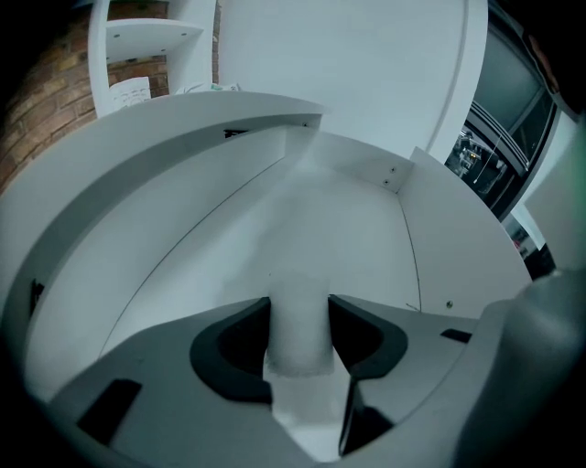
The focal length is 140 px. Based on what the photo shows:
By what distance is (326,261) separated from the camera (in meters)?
0.14

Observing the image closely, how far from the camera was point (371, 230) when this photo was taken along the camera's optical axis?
0.17m

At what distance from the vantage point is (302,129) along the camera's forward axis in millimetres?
252

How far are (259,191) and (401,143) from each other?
538 millimetres

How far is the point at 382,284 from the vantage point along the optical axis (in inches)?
4.89

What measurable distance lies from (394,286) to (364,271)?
0.04 meters

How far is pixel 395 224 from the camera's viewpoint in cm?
18.9

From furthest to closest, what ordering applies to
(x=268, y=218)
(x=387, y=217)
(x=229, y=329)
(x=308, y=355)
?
1. (x=387, y=217)
2. (x=268, y=218)
3. (x=308, y=355)
4. (x=229, y=329)

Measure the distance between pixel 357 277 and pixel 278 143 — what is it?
0.28 meters

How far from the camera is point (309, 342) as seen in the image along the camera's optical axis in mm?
79

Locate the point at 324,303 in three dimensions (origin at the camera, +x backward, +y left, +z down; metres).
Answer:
(-0.093, -0.022, 0.052)

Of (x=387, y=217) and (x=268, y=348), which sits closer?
(x=268, y=348)

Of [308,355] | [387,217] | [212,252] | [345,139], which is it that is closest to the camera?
[308,355]

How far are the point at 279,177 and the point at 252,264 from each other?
0.542 ft

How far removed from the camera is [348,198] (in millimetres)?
213

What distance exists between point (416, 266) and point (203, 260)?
25.0 centimetres

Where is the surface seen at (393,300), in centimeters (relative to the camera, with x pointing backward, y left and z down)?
(-11.4, -9.9, 6.9)

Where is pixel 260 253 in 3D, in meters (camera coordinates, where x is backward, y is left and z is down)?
(-0.136, 0.035, 0.022)

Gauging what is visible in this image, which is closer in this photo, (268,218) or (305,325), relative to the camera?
(305,325)

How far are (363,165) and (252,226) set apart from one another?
251 mm

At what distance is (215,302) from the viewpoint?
0.10m

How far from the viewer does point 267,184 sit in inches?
8.48

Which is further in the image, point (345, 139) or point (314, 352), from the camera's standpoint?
point (345, 139)
